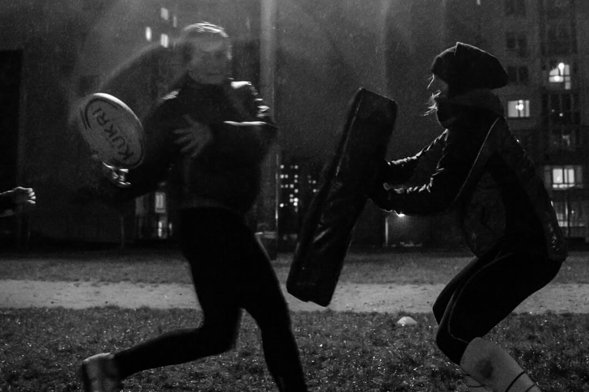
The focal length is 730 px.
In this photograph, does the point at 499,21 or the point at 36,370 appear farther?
the point at 499,21

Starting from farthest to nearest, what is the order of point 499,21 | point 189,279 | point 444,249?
point 499,21 > point 444,249 > point 189,279

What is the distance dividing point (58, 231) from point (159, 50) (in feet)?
85.8

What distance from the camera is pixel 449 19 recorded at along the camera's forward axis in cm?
5314

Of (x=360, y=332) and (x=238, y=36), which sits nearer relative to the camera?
(x=360, y=332)

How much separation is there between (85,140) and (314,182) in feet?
120

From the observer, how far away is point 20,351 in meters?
6.71

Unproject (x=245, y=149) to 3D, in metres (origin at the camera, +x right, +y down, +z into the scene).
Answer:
(-0.26, -0.25, 3.82)

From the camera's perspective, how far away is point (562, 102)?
52335 millimetres

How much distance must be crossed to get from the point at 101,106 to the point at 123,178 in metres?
0.49

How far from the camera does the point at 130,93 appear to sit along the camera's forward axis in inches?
2329

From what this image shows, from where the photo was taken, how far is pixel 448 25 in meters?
52.9

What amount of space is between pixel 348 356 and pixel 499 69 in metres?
3.10

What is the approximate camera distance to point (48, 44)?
195 feet

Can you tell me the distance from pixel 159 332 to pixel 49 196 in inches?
1600

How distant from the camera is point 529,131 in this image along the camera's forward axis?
169 ft

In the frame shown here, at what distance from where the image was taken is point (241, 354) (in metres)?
6.27

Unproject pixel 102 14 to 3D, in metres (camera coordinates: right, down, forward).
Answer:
(-15.97, -15.09, 60.05)

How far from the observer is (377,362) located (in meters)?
5.93

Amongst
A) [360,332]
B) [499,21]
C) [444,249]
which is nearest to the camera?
[360,332]

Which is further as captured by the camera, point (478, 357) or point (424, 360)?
point (424, 360)

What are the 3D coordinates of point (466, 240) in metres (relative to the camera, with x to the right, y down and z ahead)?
(0.92, 0.24, 3.91)

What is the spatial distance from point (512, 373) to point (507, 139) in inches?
46.1
